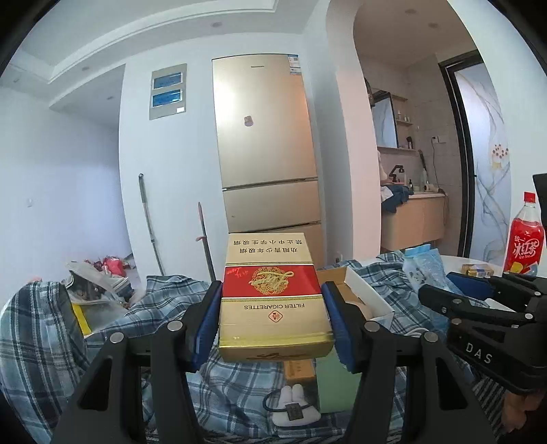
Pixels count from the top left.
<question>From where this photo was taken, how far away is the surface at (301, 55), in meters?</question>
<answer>I'd estimate 1.409 meters.</answer>
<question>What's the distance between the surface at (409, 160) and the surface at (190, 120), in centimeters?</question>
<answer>Around 206.0 centimeters, point to point.</answer>
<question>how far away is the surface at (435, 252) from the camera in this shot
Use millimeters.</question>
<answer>Maybe 156 millimeters.</answer>
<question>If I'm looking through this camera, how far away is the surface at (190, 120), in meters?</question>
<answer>1.399 meters, roughly.</answer>
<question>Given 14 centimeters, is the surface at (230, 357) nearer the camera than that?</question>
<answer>Yes</answer>
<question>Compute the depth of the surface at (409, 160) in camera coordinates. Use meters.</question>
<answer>Roughly 1.720 meters from the viewpoint.</answer>
